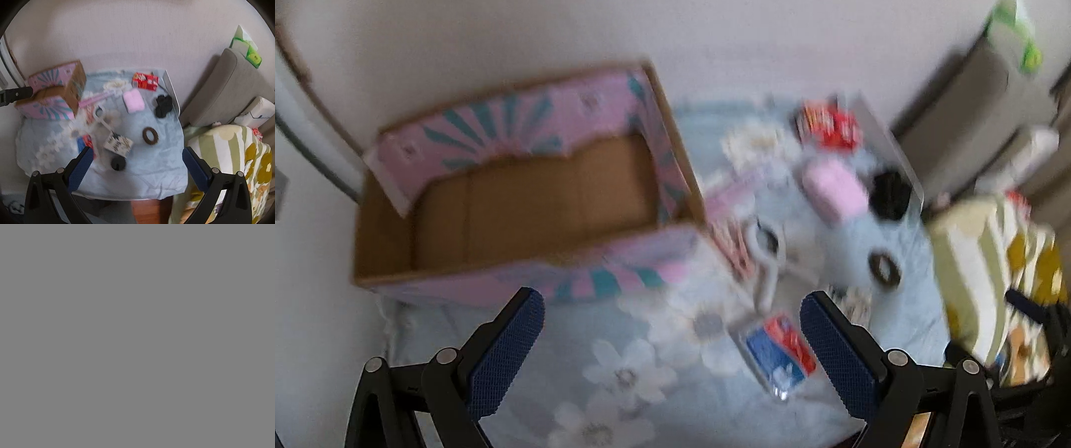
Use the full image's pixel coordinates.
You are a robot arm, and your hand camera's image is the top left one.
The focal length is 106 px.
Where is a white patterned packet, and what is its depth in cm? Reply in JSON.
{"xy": [118, 144], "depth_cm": 24.4}
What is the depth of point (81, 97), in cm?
32.7
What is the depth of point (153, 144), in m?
0.266
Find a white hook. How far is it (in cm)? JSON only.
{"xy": [101, 117], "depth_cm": 30.1}
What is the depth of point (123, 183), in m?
0.216
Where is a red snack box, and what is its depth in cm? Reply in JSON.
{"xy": [145, 81], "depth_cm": 33.6}
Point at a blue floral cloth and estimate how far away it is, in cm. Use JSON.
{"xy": [154, 168], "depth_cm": 23.7}
